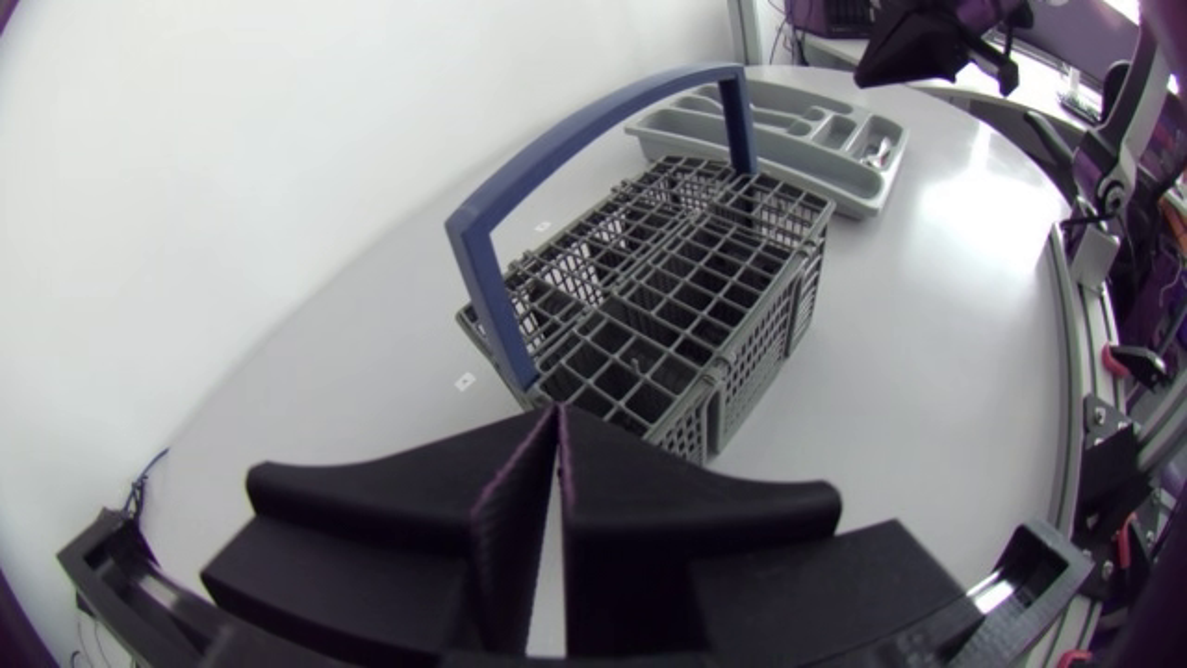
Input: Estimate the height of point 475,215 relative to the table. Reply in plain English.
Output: Point 475,215 is 207 mm above the table.
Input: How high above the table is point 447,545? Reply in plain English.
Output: Measured up from the table, point 447,545 is at 237 mm.
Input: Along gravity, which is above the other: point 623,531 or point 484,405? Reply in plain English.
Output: Of point 623,531 and point 484,405, point 623,531 is higher.
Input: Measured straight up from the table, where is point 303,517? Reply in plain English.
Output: Relative to the table, the height of point 303,517 is 241 mm.
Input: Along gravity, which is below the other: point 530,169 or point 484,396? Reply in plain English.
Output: The one that's lower is point 484,396.
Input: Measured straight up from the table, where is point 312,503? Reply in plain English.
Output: Point 312,503 is 243 mm above the table.
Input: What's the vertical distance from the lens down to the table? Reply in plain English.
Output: The lens's height over the table is 275 mm.
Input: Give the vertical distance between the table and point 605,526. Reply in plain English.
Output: Relative to the table, the height of point 605,526 is 234 mm.
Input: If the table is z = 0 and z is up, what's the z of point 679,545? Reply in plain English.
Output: Relative to the table, the height of point 679,545 is 230 mm.
